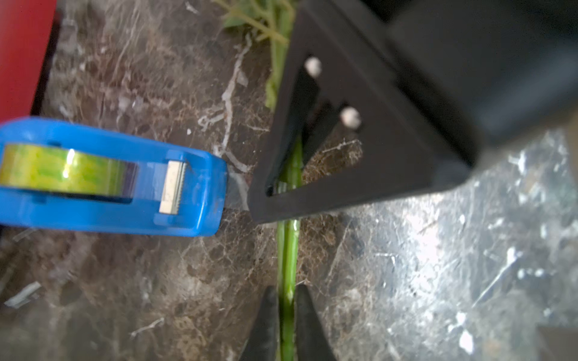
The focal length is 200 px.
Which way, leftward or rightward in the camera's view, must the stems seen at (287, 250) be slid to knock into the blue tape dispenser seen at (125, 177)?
leftward
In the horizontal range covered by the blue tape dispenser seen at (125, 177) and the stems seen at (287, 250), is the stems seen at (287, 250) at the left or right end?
right
